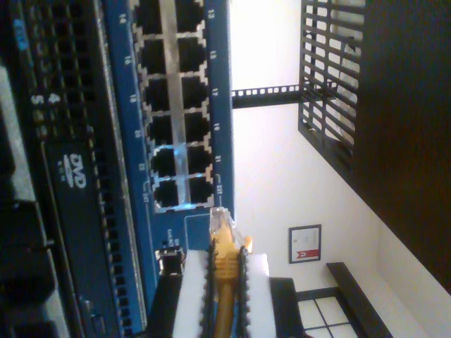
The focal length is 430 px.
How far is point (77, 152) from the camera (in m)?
0.157
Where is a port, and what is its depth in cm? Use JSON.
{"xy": [162, 162], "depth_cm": 17.5}
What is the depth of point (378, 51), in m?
0.368
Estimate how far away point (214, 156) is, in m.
0.178
